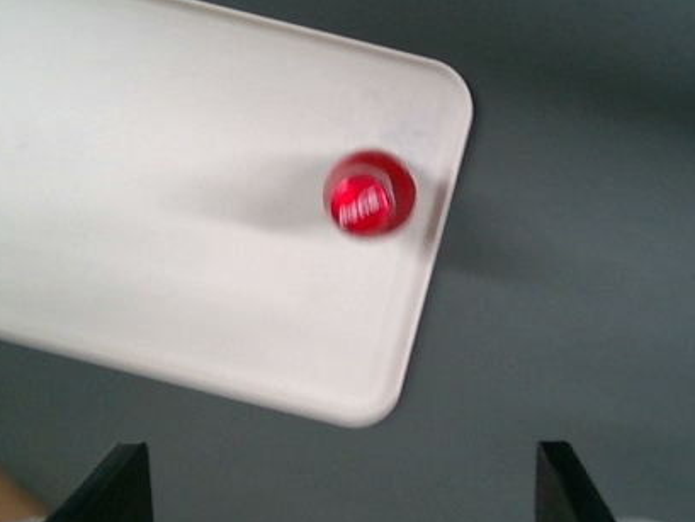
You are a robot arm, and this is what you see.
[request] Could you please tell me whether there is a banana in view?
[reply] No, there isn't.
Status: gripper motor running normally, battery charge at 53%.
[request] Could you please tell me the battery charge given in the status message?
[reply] It's 53%.
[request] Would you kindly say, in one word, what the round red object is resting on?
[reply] Tray
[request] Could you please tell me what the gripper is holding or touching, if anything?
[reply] The gripper isn't holding or touching anything.
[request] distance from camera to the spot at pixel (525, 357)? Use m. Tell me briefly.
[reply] Close to 0.483 metres.
